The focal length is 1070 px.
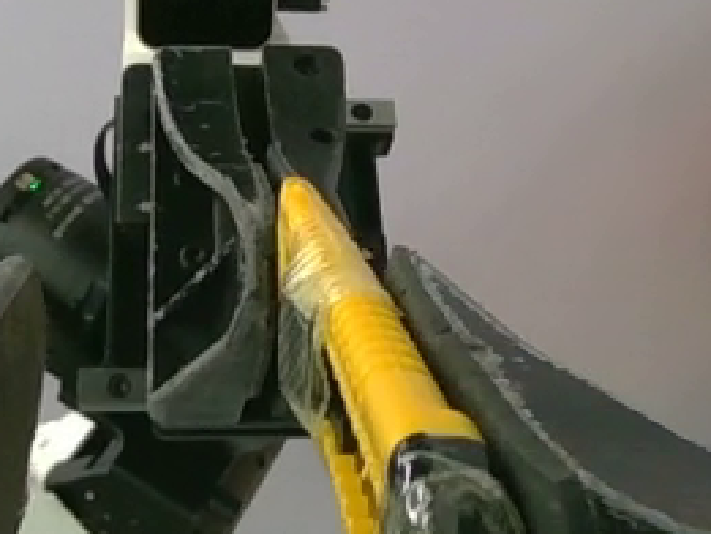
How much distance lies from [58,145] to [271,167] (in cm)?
53.9

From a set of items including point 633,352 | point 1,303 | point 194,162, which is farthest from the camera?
point 633,352

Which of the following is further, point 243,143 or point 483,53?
point 483,53

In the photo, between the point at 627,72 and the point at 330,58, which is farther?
the point at 627,72

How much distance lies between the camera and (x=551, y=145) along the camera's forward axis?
2.628 feet

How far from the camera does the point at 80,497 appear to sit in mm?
395

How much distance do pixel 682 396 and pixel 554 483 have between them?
85.1 cm

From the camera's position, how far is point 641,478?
0.262ft

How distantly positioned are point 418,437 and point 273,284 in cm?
10.0

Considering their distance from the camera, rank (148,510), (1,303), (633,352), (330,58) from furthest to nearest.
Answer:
1. (633,352)
2. (148,510)
3. (330,58)
4. (1,303)

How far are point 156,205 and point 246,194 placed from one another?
61 mm

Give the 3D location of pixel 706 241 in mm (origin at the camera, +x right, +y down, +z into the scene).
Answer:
(266, -22, 847)

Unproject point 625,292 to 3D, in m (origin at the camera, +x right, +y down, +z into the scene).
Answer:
(0.204, 0.017, 0.851)

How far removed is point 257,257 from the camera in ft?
0.632

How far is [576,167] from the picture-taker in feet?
2.657

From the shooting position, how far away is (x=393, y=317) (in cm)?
12.1

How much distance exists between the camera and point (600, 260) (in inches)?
33.03

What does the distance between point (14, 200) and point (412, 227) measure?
481 millimetres

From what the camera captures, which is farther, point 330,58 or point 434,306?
point 330,58

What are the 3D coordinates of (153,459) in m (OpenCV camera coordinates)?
(-0.071, 0.066, 0.376)

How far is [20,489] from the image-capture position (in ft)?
0.397

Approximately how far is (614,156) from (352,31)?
0.721ft

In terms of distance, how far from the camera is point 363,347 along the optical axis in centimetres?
11.5
